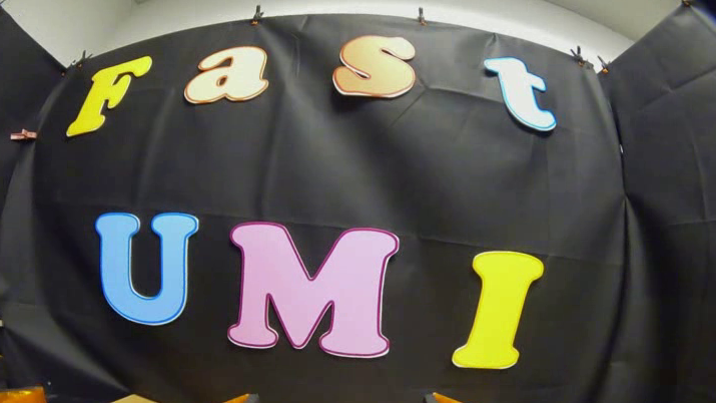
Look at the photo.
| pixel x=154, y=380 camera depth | 616 mm |
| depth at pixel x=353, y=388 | 612 mm |
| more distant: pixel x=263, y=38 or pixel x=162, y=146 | pixel x=263, y=38 |
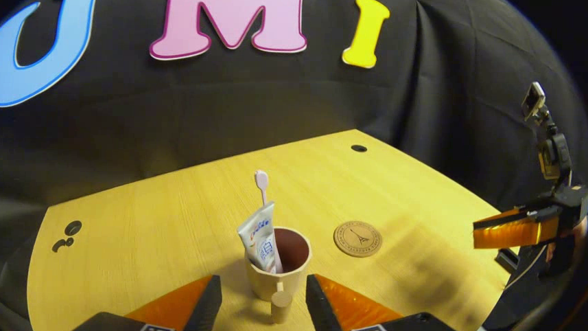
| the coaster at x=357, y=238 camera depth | 366 mm |
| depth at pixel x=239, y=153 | 565 mm |
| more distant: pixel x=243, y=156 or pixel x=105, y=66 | pixel x=243, y=156 |
